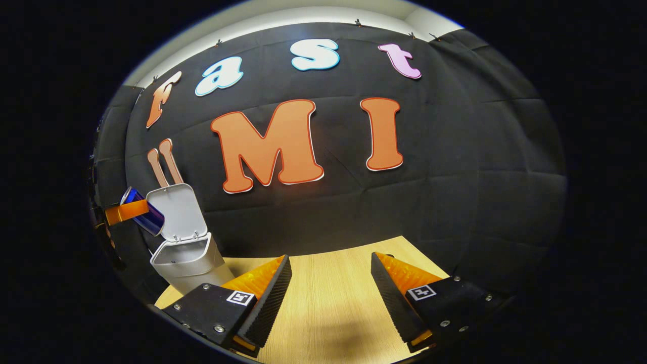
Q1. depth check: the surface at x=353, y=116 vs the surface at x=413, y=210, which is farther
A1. surface at x=413, y=210

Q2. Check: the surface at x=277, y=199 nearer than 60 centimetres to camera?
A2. yes

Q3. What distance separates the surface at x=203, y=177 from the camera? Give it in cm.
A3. 41.5

